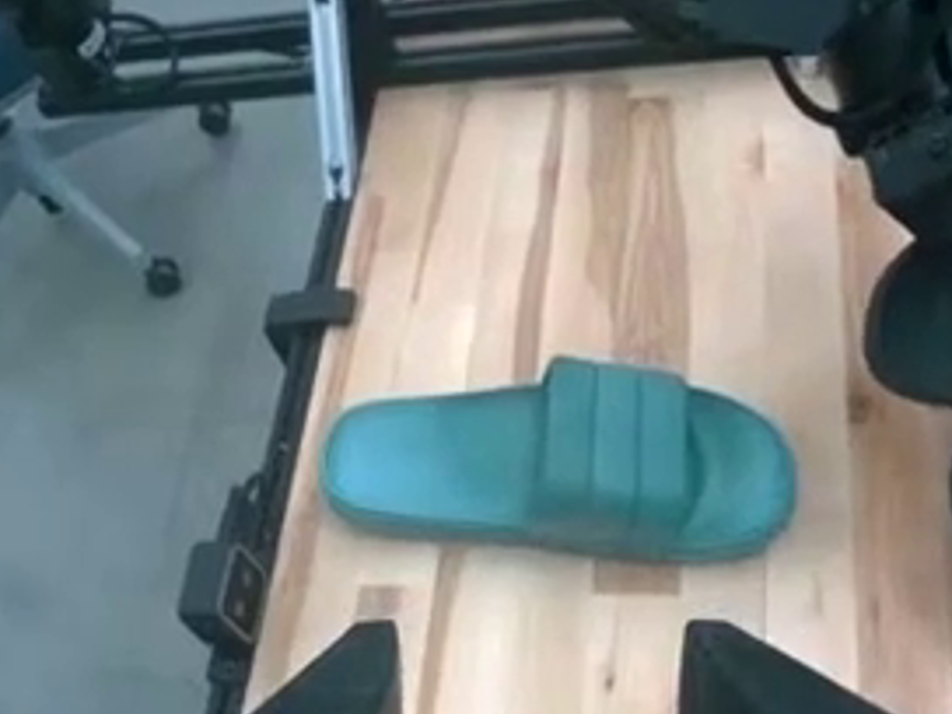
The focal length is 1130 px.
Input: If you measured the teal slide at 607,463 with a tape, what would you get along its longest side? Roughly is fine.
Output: 26 centimeters
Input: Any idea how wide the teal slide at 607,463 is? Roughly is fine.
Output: 10 centimeters
